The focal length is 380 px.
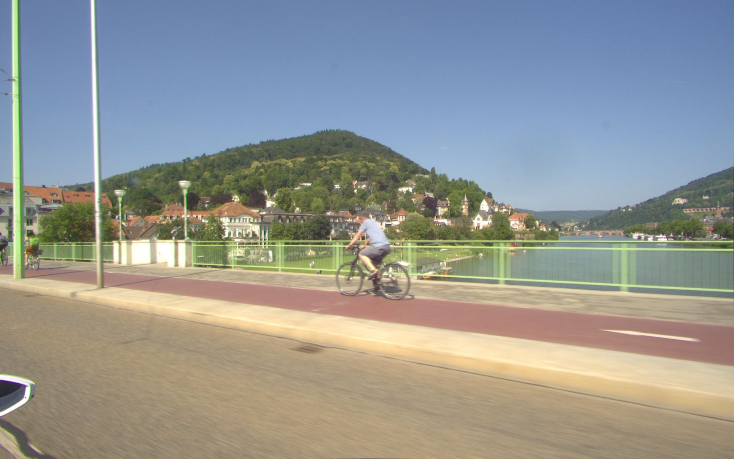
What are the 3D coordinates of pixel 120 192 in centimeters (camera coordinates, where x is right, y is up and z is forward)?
(-1216, 209, 1848)

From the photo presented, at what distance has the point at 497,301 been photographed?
23.7 ft

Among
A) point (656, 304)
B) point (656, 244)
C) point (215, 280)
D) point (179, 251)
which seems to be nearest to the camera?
point (656, 304)

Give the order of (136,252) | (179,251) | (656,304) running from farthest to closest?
(136,252) → (179,251) → (656,304)

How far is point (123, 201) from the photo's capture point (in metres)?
18.7

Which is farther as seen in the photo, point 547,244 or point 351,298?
point 547,244

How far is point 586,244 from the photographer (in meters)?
8.16

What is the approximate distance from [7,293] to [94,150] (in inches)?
193

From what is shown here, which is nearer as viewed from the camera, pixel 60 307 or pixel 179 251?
pixel 60 307

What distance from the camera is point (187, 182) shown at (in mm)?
15668

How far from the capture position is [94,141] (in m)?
9.93

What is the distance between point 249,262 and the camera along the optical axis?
45.4 ft

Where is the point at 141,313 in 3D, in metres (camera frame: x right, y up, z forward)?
(-4.64, -1.51, 7.71)

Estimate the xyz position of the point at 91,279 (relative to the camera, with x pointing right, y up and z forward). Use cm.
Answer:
(-871, -132, 1187)

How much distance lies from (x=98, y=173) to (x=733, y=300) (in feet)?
47.9

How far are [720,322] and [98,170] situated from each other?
530 inches

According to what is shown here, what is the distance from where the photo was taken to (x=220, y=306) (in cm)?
730

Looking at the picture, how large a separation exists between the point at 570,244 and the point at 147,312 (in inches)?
361

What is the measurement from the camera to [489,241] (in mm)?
9304

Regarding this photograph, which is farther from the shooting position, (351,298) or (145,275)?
(145,275)

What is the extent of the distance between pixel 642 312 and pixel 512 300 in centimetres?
205

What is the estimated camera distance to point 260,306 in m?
7.24

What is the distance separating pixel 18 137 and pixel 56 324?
1061 centimetres
